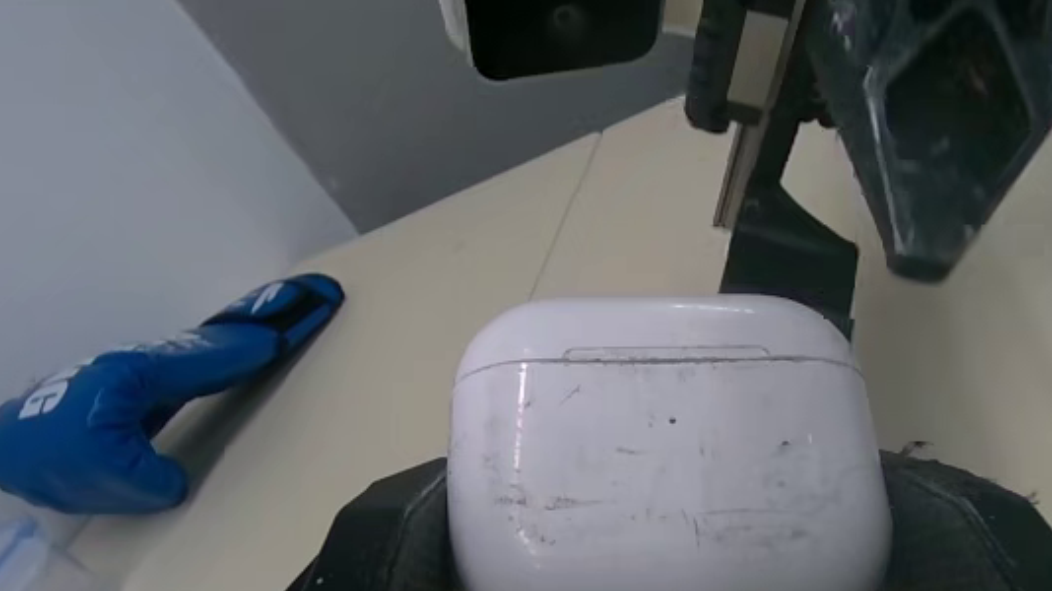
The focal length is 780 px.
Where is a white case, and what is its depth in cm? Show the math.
Position in the image: (666, 477)
Edges: (449, 477), (879, 466)
Size in pixels = √((879 - 449)² + (477 - 466)²) = 430 px
True size ≈ 4.8 cm
Depth = focal length × true size / size in pixels = 780 × 4.8 / 430 = 8.7 cm
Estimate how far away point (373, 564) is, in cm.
7.2
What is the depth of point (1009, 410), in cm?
25.1
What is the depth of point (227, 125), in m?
0.881
